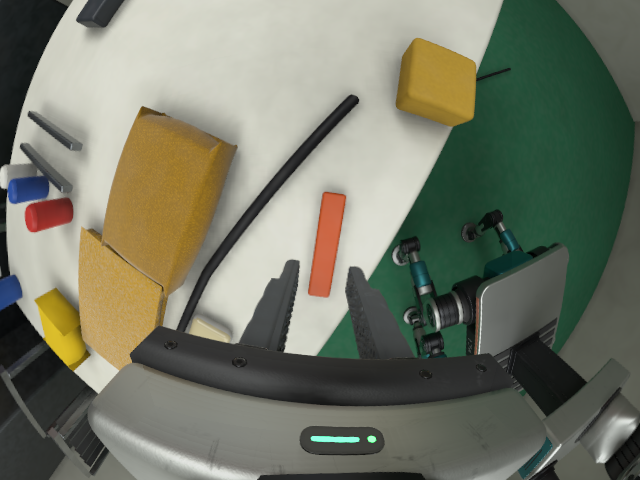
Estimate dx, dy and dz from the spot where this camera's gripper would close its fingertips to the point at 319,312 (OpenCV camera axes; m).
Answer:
(-0.003, 0.074, 0.138)

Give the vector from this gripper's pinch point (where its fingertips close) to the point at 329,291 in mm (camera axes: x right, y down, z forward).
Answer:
(10, 38, 118)

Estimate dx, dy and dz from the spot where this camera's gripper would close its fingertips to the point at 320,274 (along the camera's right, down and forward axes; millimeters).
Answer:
(-2, 14, 111)

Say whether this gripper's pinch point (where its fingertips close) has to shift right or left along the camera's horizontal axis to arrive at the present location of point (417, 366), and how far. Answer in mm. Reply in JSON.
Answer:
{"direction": "right", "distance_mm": 30}

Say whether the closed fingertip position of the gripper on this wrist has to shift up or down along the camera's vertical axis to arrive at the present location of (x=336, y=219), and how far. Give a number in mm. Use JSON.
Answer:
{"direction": "up", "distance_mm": 56}

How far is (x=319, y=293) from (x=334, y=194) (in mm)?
132

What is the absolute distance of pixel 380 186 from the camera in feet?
0.992

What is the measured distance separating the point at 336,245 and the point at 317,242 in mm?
24

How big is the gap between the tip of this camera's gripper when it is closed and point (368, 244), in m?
0.132

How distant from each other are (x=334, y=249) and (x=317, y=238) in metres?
0.026

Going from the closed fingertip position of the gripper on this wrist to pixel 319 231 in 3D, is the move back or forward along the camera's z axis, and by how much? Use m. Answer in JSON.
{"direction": "forward", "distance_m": 0.098}

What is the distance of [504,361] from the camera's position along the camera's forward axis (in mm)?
508

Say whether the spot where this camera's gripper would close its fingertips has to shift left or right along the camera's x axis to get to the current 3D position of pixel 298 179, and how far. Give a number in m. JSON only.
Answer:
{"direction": "left", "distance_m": 0.030}

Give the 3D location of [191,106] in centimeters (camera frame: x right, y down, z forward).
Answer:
(-18.0, -18.7, 27.5)

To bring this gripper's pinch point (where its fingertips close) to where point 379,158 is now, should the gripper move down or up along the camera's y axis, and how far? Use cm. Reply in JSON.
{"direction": "up", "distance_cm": 13.5}

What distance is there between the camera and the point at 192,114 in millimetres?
278

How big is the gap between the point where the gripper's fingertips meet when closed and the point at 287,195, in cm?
13.9

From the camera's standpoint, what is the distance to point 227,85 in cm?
27.0

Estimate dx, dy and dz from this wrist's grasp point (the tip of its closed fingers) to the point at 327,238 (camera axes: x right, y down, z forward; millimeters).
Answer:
(7, -33, 100)

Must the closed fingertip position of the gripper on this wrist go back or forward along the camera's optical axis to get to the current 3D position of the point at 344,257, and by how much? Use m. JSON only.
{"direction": "forward", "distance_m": 0.118}
